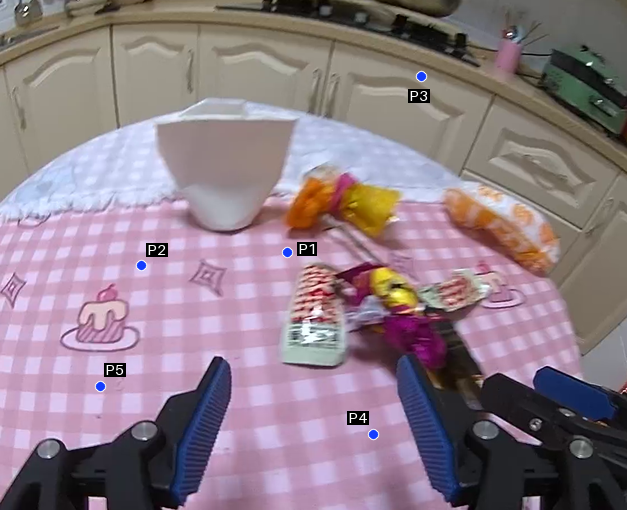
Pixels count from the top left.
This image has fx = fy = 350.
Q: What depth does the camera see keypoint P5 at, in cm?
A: 15.8
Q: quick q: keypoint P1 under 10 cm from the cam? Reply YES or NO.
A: NO
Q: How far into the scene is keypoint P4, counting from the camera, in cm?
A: 16.7
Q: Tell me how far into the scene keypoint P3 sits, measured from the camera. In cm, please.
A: 71.8
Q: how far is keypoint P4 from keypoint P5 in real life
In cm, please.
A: 15.5
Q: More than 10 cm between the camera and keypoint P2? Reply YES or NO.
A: YES
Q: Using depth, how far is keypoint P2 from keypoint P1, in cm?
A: 10.8
